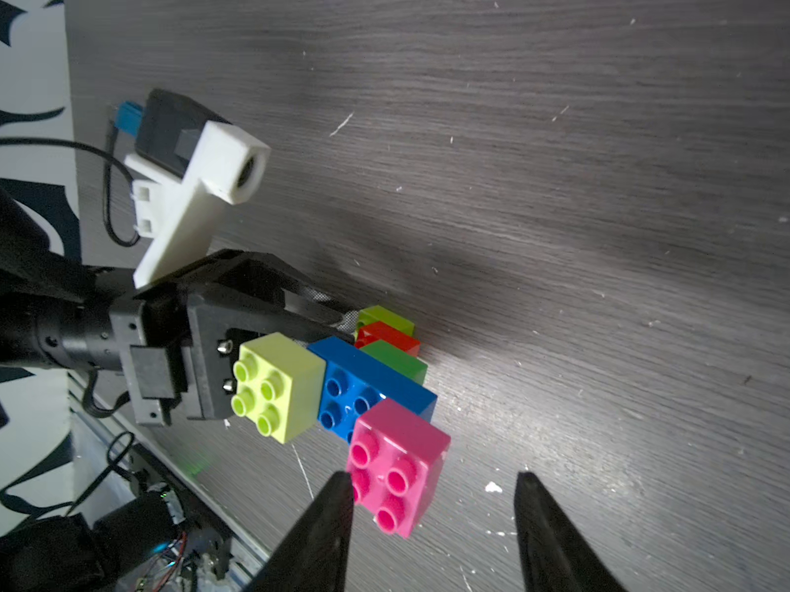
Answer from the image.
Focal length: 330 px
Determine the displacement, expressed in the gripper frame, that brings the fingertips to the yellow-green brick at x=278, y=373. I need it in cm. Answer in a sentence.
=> The displacement from the fingertips to the yellow-green brick at x=278, y=373 in the end-effector frame is 6.7 cm to the left, 0.2 cm up and 4.5 cm forward.
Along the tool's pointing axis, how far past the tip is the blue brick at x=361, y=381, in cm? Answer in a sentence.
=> In the pointing direction, the distance still to close between the jaws and the blue brick at x=361, y=381 is 5.0 cm.
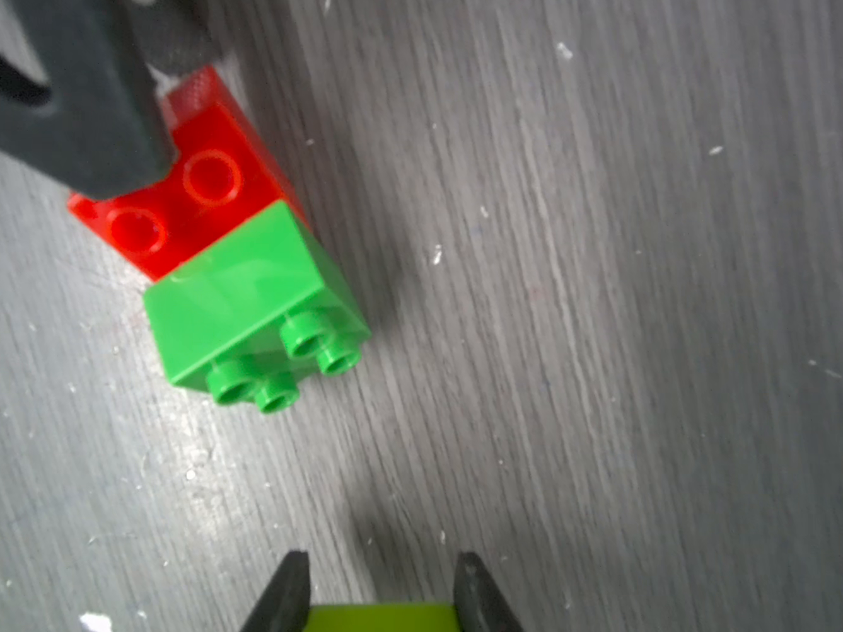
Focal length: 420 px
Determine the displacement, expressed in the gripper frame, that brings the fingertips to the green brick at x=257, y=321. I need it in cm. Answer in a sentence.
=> The displacement from the fingertips to the green brick at x=257, y=321 in the end-effector frame is 2.4 cm to the left, 5.7 cm up and 0.2 cm forward.
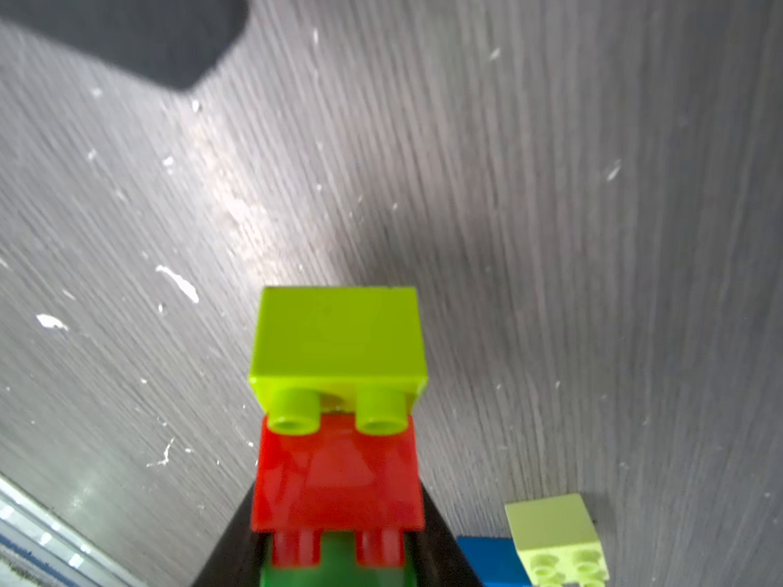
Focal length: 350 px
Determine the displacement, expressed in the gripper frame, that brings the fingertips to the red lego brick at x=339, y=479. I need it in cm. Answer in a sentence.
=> The displacement from the fingertips to the red lego brick at x=339, y=479 in the end-effector frame is 0.2 cm to the left, 2.7 cm up and 1.7 cm back.
